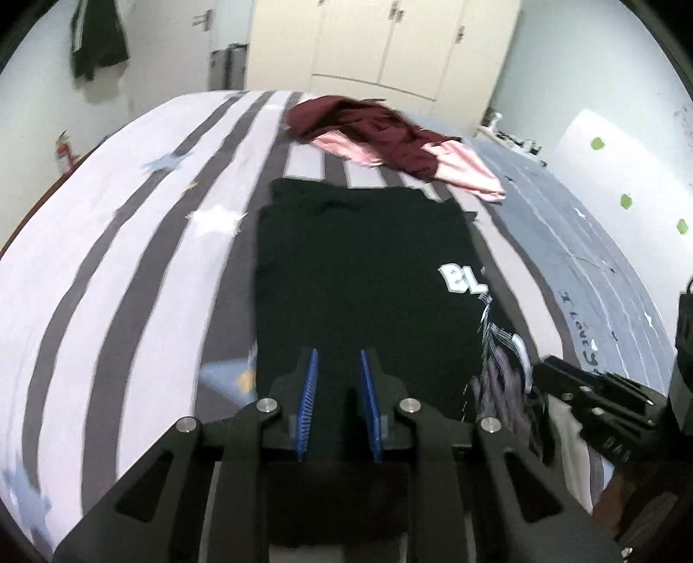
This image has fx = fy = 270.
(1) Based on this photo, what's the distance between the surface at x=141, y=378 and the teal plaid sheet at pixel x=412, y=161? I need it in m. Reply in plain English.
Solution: I'd need a view that shows the teal plaid sheet, and this one doesn't.
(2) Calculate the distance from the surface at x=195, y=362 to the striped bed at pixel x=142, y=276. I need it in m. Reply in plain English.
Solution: About 0.115 m, straight-line.
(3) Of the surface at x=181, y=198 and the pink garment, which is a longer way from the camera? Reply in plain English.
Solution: The pink garment is deeper.
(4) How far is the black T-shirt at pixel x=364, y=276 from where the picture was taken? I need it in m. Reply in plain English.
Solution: Around 0.236 m.
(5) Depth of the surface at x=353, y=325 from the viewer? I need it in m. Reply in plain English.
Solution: Somewhere near 0.203 m.
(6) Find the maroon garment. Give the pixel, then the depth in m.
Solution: x=368, y=126, 0.438 m
